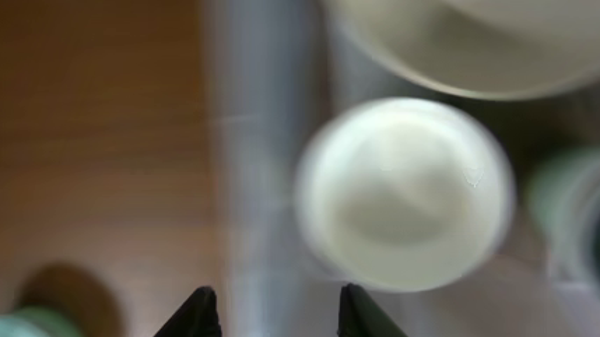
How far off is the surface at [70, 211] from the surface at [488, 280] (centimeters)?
34.7 cm
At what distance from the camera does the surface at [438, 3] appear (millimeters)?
294 mm
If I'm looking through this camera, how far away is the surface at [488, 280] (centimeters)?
34.1 cm
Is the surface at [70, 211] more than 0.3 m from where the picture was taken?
yes
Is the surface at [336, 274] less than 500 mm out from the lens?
yes
